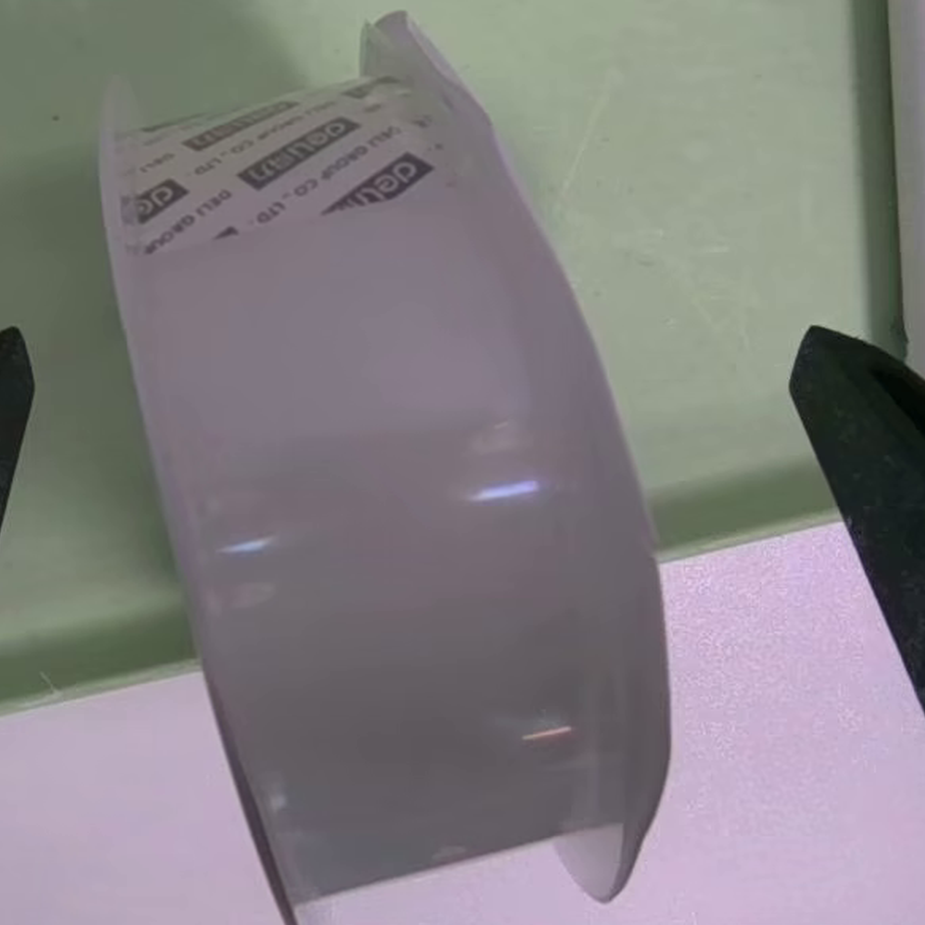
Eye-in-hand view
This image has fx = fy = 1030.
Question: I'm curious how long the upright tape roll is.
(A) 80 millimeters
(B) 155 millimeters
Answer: (A)

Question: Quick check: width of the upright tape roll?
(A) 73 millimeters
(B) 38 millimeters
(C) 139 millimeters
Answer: (B)

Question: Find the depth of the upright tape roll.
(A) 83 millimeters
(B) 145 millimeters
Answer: (A)

